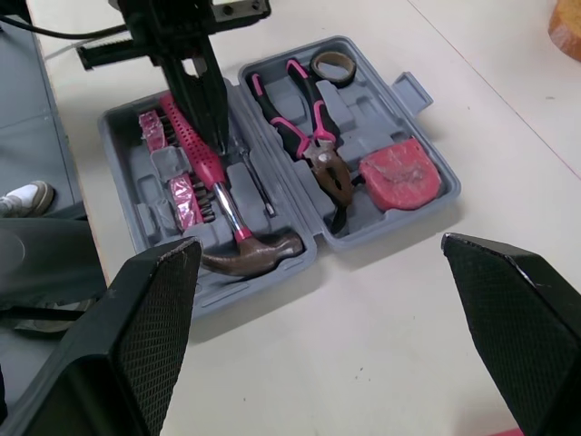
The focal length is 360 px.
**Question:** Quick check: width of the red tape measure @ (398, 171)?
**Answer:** roughly 5.8 cm

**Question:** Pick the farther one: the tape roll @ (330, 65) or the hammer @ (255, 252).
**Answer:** the tape roll

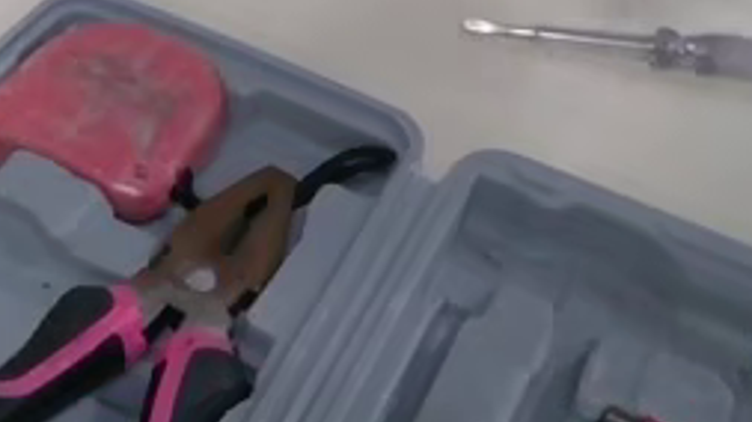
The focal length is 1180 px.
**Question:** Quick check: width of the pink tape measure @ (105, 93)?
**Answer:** roughly 5.9 cm

